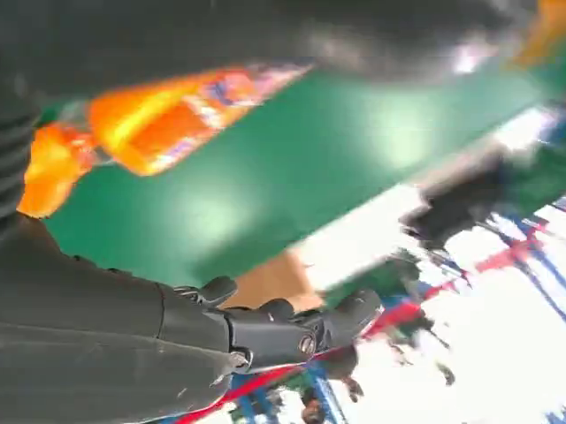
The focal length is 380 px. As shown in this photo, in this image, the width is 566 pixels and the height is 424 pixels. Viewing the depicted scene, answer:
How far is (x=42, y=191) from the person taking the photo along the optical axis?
0.339 meters

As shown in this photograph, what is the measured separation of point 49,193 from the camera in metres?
0.342

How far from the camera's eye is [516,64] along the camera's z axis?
0.634 meters

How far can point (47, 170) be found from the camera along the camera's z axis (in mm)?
323

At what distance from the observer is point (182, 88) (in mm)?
297

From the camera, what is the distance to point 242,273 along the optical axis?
2.829 ft

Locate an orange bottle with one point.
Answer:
(170,115)

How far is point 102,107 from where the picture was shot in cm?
30.1
